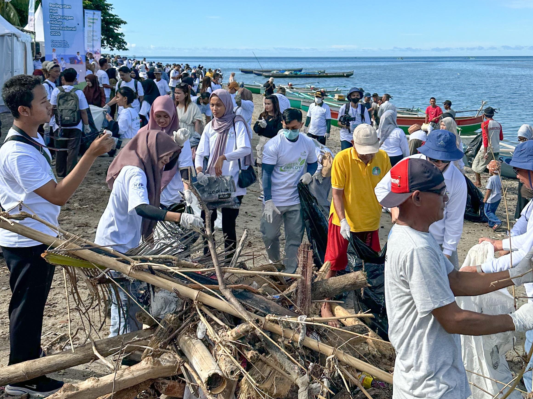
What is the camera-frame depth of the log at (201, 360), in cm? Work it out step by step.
Edges: (184, 334), (222, 391)
Real span across the line of sight: about 33.3 cm
Span in pixels = sqrt((222 - 184)^2 + (391 - 334)^2) = 69 px
Focal length: about 480 px
Depth = focal length * real span / span in pixels = 480 * 33.3 / 69 = 231.7 cm
